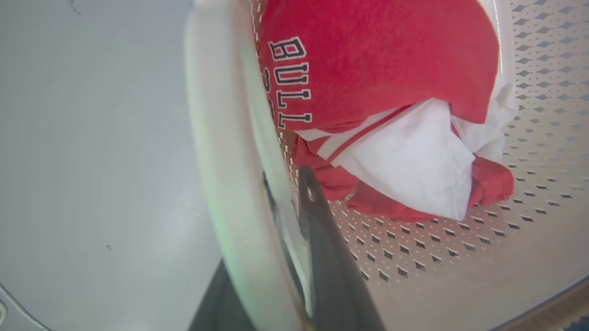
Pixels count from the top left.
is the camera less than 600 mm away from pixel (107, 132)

yep

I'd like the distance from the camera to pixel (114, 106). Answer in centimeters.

34.2 cm.

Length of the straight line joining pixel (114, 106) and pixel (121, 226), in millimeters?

198 mm or so.

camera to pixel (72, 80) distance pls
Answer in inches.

Somewhere near 12.7 in.

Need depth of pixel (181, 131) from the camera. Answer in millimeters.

Maybe 365 mm.

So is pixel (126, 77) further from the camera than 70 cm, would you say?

nope

